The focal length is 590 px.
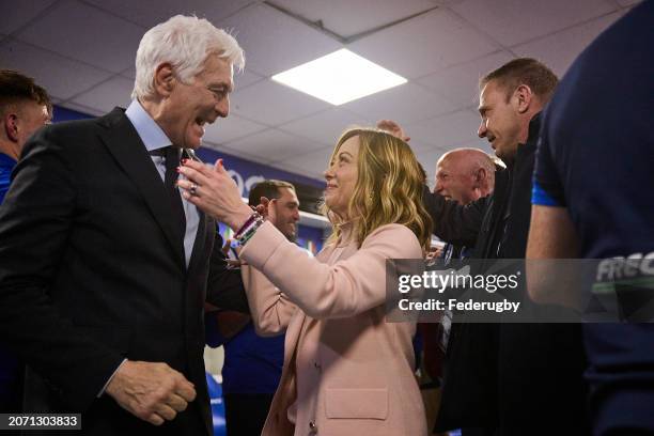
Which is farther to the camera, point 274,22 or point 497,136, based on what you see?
point 274,22

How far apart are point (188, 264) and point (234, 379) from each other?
1328 mm

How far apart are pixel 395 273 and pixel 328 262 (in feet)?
0.91

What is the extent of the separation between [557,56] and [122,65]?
3181 mm

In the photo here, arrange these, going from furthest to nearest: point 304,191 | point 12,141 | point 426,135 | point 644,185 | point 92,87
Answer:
1. point 304,191
2. point 426,135
3. point 92,87
4. point 12,141
5. point 644,185

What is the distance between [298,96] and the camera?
16.4 ft

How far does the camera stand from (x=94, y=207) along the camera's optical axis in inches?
48.4

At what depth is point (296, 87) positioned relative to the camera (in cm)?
480

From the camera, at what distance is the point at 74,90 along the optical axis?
484 cm

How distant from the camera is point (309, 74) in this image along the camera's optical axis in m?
4.57

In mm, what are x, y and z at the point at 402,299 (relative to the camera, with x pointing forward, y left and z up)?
(1443, -185, -201)

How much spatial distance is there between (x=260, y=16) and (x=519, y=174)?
9.41ft

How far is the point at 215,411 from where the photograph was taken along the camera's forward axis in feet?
17.6

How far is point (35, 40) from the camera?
3988mm

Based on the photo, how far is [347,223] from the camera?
1653mm

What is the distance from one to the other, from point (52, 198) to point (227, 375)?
5.20 feet

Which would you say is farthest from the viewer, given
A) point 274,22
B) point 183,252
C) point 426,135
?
point 426,135

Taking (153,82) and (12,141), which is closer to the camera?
(153,82)

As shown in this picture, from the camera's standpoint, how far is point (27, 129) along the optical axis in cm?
212

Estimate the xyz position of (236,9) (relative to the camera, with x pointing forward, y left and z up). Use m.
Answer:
(3.60, 0.55, 1.28)

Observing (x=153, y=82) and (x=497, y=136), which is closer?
(x=153, y=82)

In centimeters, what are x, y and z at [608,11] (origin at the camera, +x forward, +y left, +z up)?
(361, -173, 127)

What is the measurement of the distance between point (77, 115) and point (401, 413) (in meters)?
4.89
